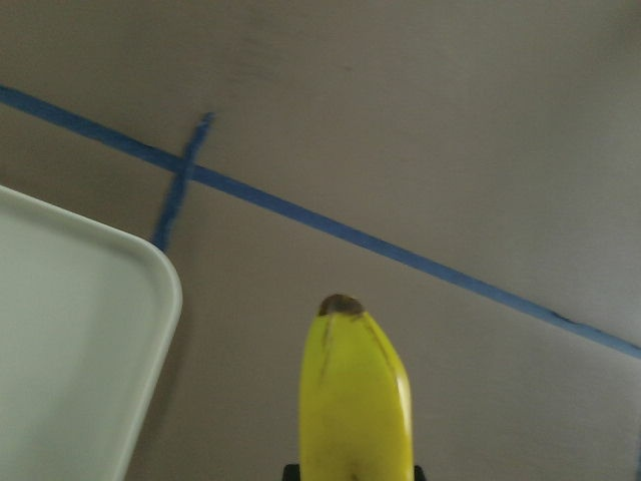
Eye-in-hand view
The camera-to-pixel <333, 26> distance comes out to 327 millimetres.
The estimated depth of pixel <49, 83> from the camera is 261 millimetres.
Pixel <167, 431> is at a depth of 268 millimetres.
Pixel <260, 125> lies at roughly 302 millimetres from the camera.
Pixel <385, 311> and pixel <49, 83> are 247 millimetres apart.
